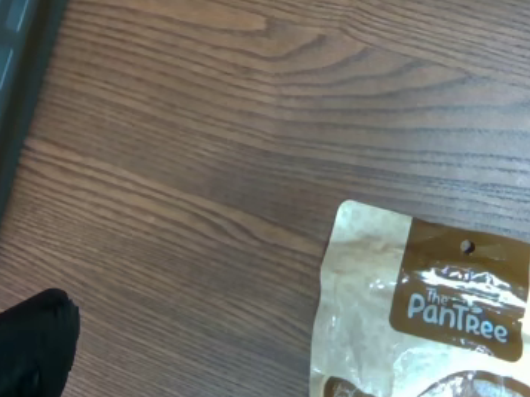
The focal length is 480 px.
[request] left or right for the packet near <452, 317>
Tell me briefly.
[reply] I'd say right.
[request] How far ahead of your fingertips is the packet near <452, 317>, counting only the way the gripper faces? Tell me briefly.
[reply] Close to 12.7 cm.
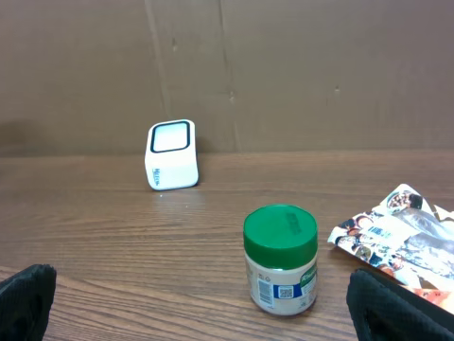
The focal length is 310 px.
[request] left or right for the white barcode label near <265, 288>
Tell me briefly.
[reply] I'd say right.
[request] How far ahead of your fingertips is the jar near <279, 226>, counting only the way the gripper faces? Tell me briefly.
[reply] Close to 15.7 cm.
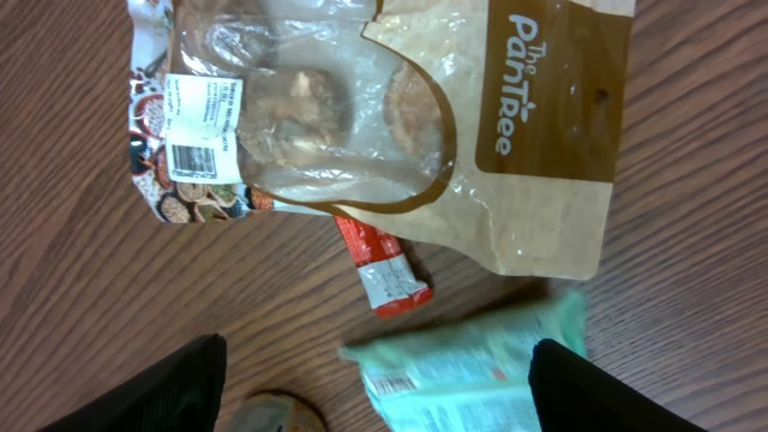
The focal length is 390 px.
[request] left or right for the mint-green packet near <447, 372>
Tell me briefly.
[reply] I'd say right.
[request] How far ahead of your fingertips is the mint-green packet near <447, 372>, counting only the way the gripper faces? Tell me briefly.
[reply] Close to 7.9 cm.
